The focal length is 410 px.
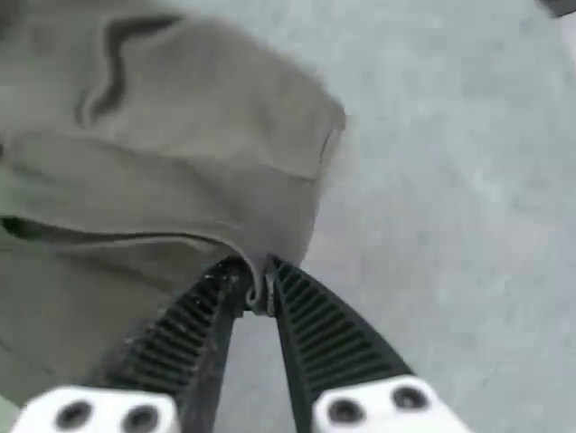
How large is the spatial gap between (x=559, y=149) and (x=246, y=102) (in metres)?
0.295

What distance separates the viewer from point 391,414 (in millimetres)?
73

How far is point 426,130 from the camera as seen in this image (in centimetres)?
31.1

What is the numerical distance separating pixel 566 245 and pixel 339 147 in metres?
0.256

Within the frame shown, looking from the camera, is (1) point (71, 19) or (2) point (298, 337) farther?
(1) point (71, 19)

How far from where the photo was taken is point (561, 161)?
14.68 inches

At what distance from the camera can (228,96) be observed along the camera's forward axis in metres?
0.243

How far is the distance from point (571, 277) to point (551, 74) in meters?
0.187

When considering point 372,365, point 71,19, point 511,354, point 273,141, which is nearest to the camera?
point 372,365

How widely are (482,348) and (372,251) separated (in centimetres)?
14.3

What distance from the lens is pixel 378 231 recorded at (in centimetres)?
30.1

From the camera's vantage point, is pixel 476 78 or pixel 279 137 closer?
pixel 279 137

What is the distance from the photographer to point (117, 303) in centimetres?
22.0

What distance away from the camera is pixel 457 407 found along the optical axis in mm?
345

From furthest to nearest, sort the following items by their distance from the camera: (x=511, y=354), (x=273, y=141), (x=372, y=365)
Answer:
(x=511, y=354), (x=273, y=141), (x=372, y=365)

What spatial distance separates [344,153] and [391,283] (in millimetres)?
104

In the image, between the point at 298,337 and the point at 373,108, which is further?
the point at 373,108

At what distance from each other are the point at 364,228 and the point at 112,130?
17.6 centimetres

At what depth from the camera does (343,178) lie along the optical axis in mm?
285

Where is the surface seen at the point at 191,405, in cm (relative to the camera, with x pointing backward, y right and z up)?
(-7.8, -1.8, -3.6)

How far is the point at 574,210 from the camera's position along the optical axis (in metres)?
0.386

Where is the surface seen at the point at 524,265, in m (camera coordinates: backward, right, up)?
(-0.364, 0.206, -0.043)

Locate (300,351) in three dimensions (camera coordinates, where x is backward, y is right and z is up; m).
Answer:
(-0.092, 0.003, -0.030)
